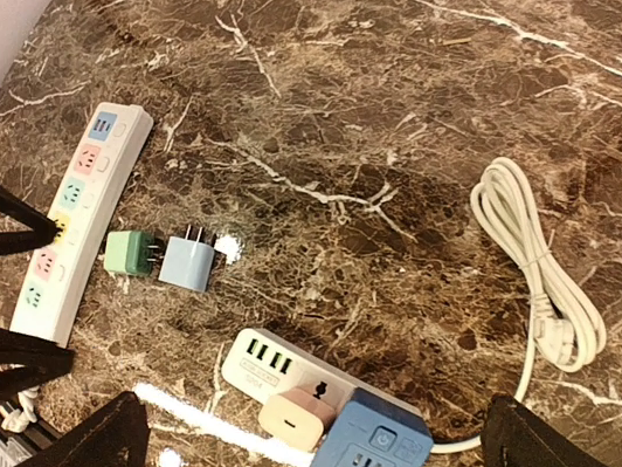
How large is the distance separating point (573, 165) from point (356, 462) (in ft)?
1.00

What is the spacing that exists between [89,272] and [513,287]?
1.362ft

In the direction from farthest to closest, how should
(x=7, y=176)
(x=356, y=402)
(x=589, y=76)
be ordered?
(x=7, y=176), (x=589, y=76), (x=356, y=402)

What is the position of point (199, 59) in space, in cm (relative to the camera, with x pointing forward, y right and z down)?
(43.2, -13.3, -20.5)

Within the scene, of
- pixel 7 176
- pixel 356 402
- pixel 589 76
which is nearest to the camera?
pixel 356 402

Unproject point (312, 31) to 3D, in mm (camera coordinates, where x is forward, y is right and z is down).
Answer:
(405, 2, -223)

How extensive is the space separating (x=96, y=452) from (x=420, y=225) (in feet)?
0.98

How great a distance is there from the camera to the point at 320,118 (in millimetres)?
374

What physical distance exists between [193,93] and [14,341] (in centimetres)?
35.9

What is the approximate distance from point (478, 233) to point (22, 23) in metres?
0.87

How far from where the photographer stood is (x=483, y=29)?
1.178 feet

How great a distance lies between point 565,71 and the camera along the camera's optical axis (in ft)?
1.07

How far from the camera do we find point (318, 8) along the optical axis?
41.2 cm

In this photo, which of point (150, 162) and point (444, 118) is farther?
point (150, 162)

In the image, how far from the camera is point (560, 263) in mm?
291

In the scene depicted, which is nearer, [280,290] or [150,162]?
[280,290]

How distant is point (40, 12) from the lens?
609 millimetres

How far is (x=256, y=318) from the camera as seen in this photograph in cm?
34.0

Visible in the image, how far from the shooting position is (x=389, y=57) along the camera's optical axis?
374mm

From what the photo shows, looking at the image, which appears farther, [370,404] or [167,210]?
[167,210]

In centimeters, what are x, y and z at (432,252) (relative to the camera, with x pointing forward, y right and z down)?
(32.0, 9.9, 1.6)

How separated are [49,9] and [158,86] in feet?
1.43

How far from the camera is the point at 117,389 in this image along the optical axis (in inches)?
13.93
